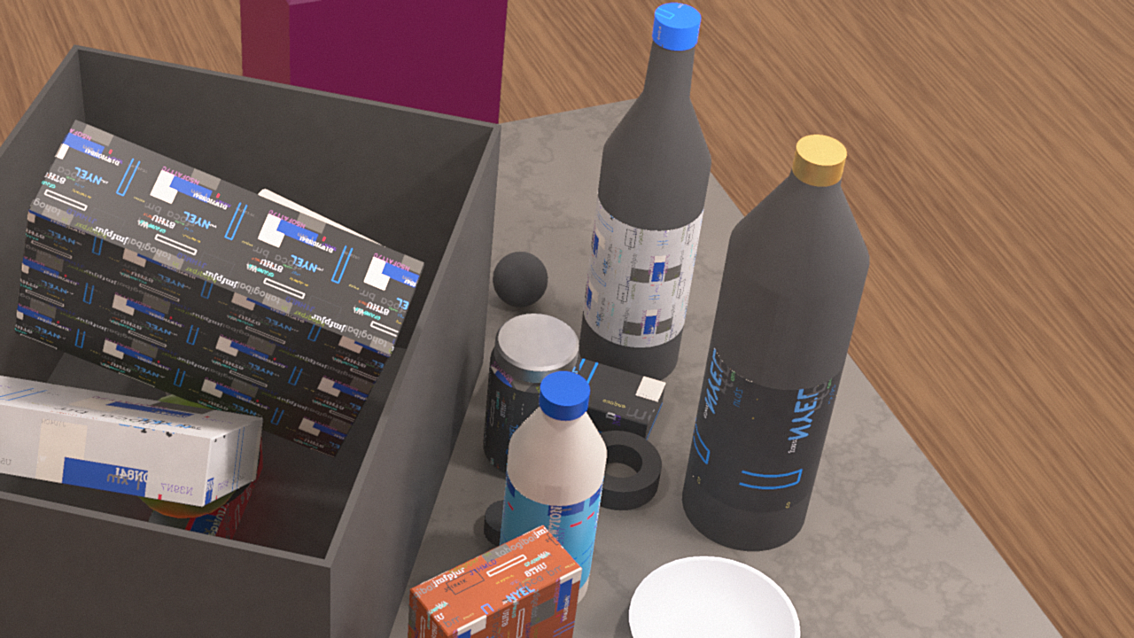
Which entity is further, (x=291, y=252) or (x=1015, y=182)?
(x=1015, y=182)

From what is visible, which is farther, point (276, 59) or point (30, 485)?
point (276, 59)

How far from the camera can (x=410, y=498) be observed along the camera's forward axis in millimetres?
1192

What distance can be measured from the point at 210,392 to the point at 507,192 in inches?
19.00

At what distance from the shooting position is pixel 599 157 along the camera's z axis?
161.6 centimetres

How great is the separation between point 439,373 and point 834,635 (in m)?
0.313

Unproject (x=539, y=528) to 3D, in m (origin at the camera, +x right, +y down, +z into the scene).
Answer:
(-0.016, 0.119, 1.073)

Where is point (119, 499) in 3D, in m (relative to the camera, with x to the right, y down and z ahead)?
(-0.303, 0.122, 1.280)

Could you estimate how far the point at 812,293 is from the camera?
1.143 metres

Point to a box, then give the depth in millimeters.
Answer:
(208, 289), 1028 millimeters

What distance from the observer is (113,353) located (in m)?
1.130

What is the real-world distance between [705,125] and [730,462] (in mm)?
1940

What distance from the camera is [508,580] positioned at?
1042 mm

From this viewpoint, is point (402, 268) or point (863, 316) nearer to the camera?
point (402, 268)

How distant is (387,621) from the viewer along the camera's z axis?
119.7 centimetres

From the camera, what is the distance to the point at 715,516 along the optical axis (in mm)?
1286

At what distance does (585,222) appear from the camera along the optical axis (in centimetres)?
154.8

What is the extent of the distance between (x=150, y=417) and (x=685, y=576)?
1.248ft
